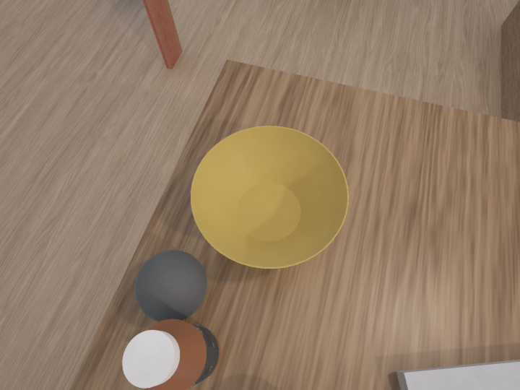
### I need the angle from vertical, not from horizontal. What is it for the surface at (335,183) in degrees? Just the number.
32

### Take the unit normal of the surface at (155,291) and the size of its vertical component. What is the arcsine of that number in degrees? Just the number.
69

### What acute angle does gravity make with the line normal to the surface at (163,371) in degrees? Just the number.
1

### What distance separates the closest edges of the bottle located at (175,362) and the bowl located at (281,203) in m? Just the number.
0.06

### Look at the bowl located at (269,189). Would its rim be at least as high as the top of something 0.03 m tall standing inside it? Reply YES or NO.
YES

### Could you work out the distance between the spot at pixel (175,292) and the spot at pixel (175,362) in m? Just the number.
0.09

